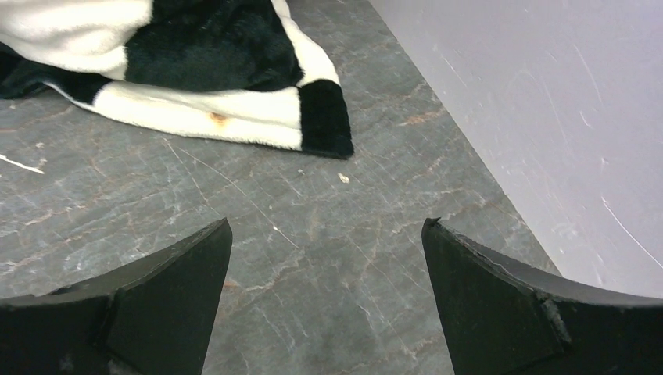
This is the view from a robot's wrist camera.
[INFO] nearest to cam (the spot at pixel (118, 323)|the spot at pixel (195, 212)): The spot at pixel (118, 323).
[INFO] distance camera to the spot at pixel (603, 245): 270 millimetres.
[INFO] the spot at pixel (559, 156) depth (from camera): 289 millimetres.
[INFO] the spot at pixel (295, 146) depth: 262 millimetres.
